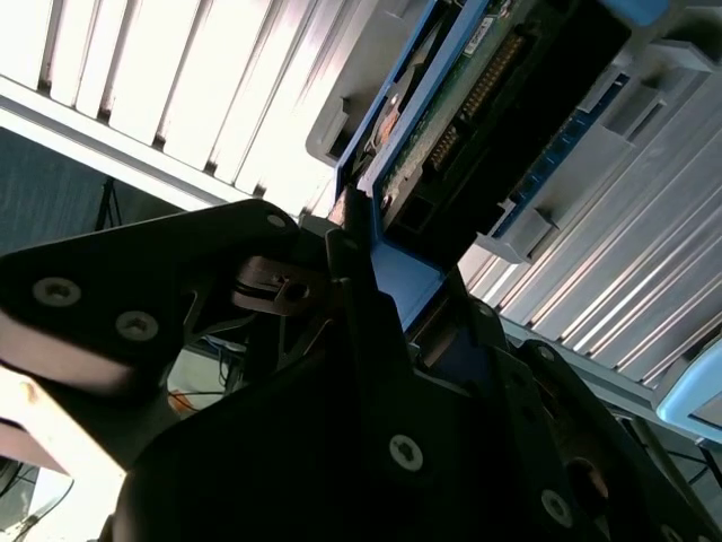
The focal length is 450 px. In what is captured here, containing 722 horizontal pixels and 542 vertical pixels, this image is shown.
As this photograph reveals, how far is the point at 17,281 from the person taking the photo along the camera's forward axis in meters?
0.066

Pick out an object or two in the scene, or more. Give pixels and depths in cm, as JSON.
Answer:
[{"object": "disk", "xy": [473, 102], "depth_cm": 11.0}]

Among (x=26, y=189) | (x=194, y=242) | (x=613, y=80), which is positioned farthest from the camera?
(x=26, y=189)

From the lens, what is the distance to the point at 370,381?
73 mm

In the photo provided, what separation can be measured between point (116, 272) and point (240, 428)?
3.5 centimetres

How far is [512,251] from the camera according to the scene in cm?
37.0

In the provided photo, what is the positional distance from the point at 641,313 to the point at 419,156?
1.291 feet

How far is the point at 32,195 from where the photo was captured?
1169 mm

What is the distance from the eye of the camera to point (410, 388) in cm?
7.7

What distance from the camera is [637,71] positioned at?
29.7cm

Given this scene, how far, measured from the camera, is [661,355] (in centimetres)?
44.9

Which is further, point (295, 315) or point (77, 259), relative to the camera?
point (295, 315)

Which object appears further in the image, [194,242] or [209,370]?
[209,370]

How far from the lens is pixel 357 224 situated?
0.424 ft

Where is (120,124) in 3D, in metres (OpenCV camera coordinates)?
(-0.170, -0.102, 0.314)

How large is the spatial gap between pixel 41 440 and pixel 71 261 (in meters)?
0.029

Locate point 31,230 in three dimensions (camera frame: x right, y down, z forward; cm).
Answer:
(-91.1, -10.5, 122.4)

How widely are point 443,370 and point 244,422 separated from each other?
6.4 centimetres
